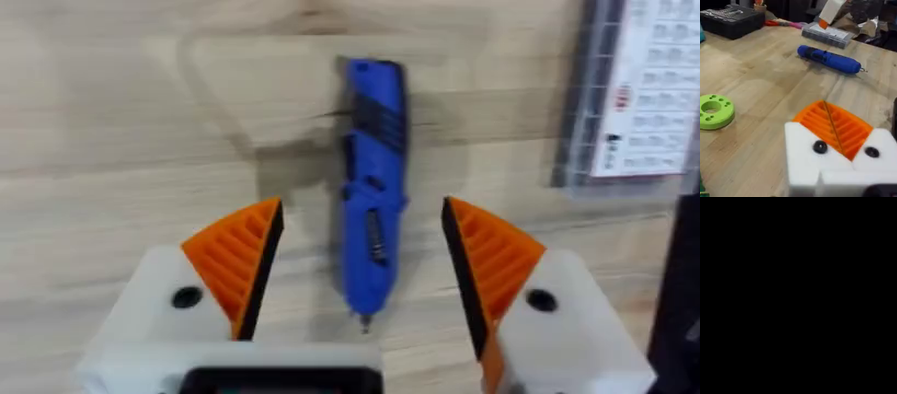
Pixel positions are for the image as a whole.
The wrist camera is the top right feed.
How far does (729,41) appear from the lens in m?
0.676

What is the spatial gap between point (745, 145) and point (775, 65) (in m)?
0.310

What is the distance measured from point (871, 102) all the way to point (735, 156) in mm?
372

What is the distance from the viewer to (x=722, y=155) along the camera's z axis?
12.48 inches

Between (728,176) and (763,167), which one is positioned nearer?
(728,176)

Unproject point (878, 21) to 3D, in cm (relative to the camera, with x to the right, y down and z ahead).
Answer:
(64.4, -62.4, 171.1)

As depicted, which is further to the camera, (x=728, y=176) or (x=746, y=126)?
(x=746, y=126)

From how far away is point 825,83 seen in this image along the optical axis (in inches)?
22.45

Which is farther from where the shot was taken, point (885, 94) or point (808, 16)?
point (808, 16)

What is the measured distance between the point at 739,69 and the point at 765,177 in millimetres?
330

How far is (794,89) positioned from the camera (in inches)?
20.28

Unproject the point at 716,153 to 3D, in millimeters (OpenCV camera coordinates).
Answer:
(-136, 91, 317)

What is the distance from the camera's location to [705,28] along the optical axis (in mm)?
710

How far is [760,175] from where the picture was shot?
304 mm

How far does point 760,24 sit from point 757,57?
0.270 metres

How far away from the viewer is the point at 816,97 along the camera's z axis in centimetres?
50.8

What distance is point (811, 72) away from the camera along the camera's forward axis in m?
0.605
